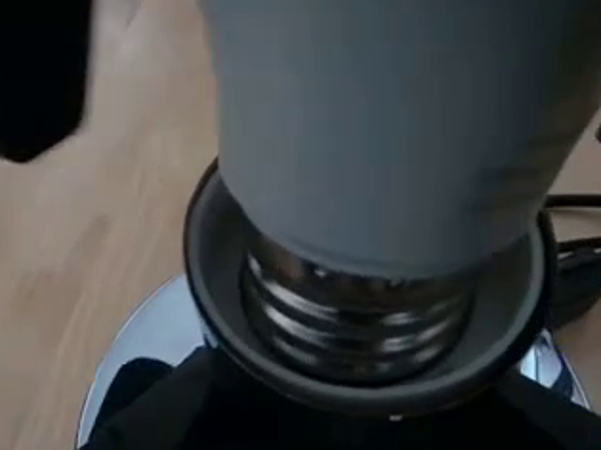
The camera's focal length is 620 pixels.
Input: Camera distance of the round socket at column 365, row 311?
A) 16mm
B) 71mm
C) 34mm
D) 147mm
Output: B
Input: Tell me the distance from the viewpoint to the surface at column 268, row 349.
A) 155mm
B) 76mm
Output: B
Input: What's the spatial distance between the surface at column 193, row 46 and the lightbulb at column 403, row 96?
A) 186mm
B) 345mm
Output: B
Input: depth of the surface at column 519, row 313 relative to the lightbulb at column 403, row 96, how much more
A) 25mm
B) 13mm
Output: A
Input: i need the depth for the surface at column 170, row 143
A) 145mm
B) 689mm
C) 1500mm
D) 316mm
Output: D
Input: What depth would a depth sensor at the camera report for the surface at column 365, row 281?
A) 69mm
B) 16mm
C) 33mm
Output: A
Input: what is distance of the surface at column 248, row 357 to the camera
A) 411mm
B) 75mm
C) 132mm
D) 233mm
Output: B
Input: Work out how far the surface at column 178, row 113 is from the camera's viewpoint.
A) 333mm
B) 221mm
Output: A
